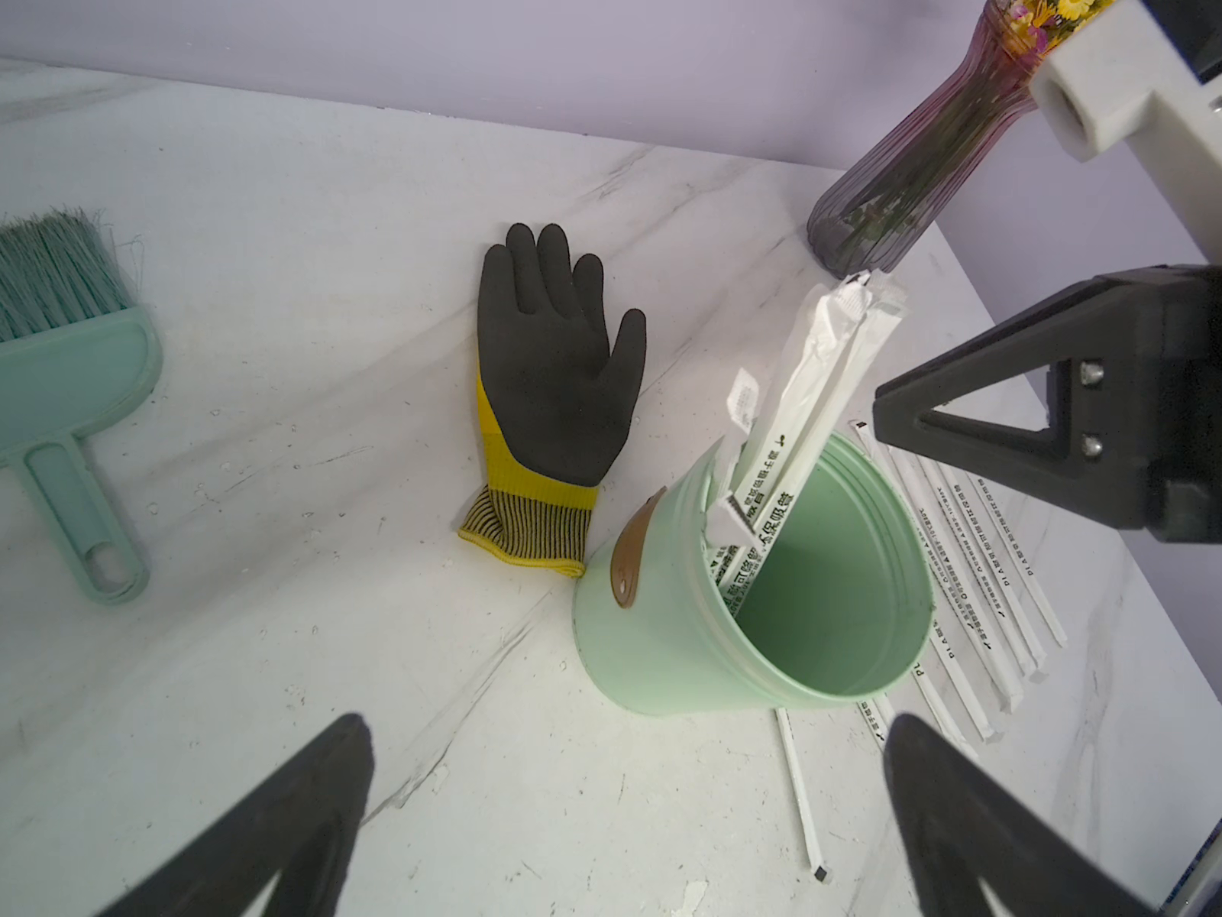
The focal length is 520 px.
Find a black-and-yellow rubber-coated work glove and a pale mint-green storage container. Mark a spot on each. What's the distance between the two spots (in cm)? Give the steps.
Black-and-yellow rubber-coated work glove: at (557, 390), depth ~ 34.0 cm
Pale mint-green storage container: at (826, 635), depth ~ 23.7 cm
Offset across the image ~ 18.2 cm
Depth offset = 34.0 - 23.7 = 10.3 cm
Straight-line distance = sqrt(offset across the image**2 + depth offset**2) = sqrt(18.2**2 + 10.3**2) = 20.9 cm
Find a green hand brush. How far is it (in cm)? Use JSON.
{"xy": [37, 358], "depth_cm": 24.6}
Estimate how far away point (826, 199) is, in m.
0.531
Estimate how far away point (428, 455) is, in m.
0.308
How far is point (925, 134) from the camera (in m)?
0.444
